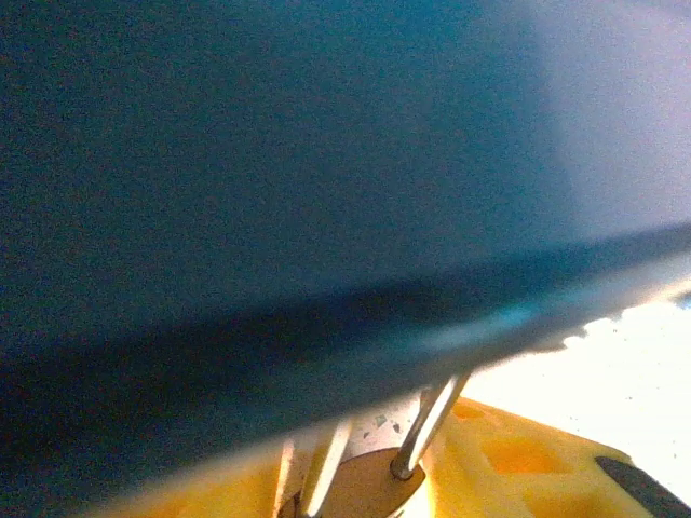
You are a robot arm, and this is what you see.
How much further from the camera does point column 656, row 463 appear to be than point column 556, row 400? 2.5 centimeters
the depth at point column 601, row 455? 6.3 centimeters
What's the z-distance of point column 681, row 371 from the camera? 18.6 centimeters
